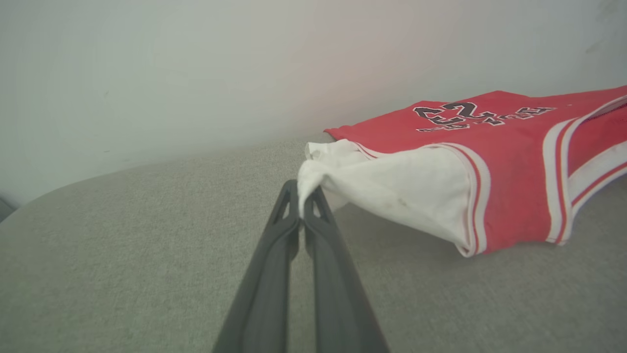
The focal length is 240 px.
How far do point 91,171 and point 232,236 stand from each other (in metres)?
0.374

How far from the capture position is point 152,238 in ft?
0.694

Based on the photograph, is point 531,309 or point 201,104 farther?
point 201,104

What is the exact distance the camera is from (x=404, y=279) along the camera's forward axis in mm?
164

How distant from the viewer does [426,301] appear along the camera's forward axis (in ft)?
0.499

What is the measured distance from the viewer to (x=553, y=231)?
166mm

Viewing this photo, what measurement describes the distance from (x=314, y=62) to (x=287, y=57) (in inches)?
1.54

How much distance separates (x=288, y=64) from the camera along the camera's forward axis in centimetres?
34.2

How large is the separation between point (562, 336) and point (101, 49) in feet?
1.696

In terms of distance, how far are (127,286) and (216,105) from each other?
0.261 meters

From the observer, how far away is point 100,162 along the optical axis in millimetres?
393

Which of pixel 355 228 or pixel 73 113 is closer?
pixel 355 228

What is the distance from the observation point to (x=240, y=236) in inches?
8.06

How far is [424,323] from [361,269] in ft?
0.161

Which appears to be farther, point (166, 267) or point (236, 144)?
point (236, 144)

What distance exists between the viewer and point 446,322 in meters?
0.142

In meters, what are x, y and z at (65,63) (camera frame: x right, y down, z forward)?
(-0.328, -0.140, 0.300)

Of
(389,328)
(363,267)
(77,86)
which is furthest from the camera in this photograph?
(77,86)

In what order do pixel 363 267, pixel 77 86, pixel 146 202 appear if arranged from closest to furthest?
pixel 363 267, pixel 146 202, pixel 77 86

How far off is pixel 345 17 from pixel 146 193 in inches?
13.17

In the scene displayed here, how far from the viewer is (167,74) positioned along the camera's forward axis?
0.325m

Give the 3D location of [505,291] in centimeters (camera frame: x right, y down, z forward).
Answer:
(12.7, 8.1, 15.2)

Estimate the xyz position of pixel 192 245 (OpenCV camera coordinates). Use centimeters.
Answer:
(-10.1, 6.5, 20.1)
